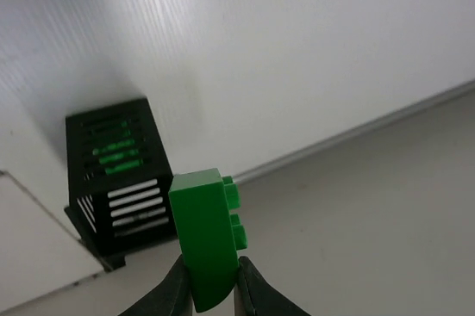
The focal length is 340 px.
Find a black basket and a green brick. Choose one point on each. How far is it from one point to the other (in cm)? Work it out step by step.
Black basket: pixel (117, 183), depth ≈ 23.9 cm
Green brick: pixel (207, 235), depth ≈ 11.8 cm
Offset in the image plane ≈ 7.3 cm
Depth offset = 23.9 − 11.8 = 12.1 cm
Straight-line distance = √(offset in the image plane² + depth offset²) = √(7.3² + 12.1²) = 14.1 cm
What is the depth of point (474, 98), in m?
0.500
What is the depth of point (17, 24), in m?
0.237
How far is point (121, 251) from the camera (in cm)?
29.5
